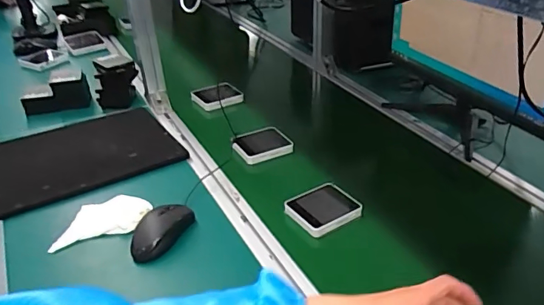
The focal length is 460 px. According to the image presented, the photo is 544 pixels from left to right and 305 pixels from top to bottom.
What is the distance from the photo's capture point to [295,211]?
71.8 cm

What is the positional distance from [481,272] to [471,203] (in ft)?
0.409

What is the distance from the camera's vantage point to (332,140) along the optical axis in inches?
49.94

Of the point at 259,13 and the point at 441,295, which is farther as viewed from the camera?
the point at 259,13

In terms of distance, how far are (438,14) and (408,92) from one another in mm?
493

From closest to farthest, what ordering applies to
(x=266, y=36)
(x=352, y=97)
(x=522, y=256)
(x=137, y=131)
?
(x=522, y=256)
(x=137, y=131)
(x=352, y=97)
(x=266, y=36)

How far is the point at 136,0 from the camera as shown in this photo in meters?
1.124

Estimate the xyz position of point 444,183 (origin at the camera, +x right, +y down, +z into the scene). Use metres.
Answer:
(0.332, 0.060, 0.863)

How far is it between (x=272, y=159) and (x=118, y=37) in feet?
3.300

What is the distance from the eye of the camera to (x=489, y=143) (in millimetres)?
904

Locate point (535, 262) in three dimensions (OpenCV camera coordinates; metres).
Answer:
(0.437, 0.184, 0.727)

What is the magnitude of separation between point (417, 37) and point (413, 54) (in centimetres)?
65.6

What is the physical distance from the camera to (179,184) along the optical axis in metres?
0.822

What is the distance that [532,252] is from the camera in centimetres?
73.4

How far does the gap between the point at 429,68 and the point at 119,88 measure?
696 mm

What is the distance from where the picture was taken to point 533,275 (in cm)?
72.5

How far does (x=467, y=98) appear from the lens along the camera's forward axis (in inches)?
37.93

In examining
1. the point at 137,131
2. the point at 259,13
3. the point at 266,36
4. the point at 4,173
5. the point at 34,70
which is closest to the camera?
the point at 4,173

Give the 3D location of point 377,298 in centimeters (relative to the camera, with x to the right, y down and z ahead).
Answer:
(11.1, 15.5, 47.7)

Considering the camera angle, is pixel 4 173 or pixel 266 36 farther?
pixel 266 36

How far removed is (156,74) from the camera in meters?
1.253

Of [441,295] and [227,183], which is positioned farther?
[227,183]

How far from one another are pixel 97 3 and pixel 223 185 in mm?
1192
